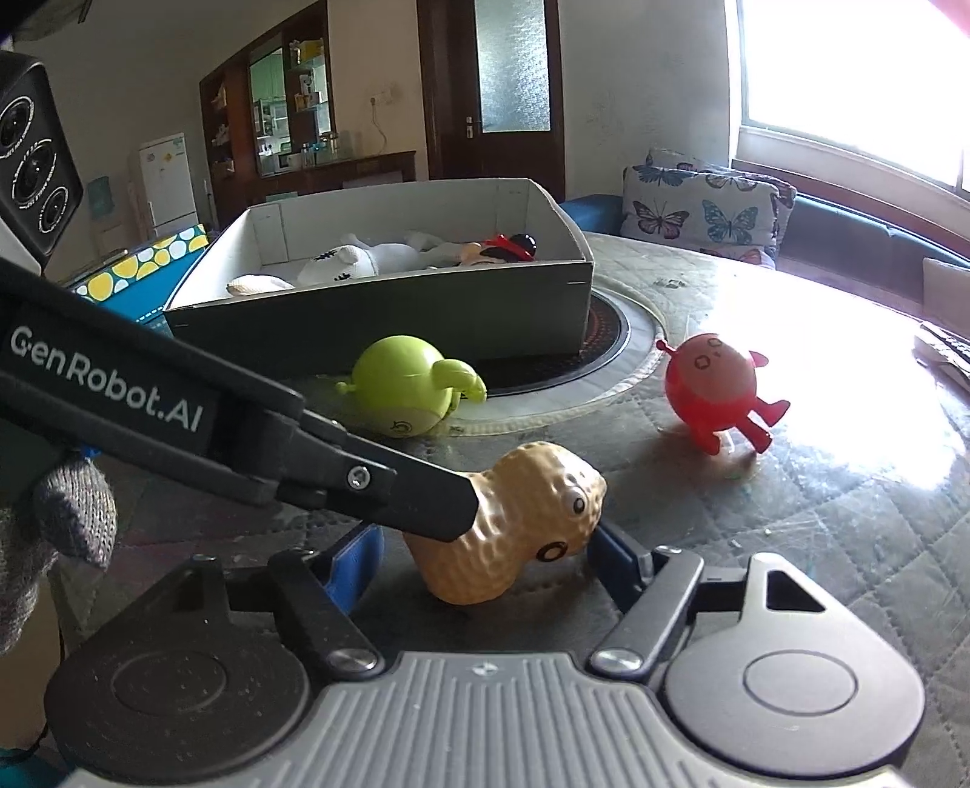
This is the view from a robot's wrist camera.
For the shortest reach from an image edge to the butterfly cushion at (704,207), should the arm enter from the right or left edge? -> Right
In Hebrew reading order, which of the red round toy at (716,382) or the green round toy at (407,388) would be read last? -> The green round toy
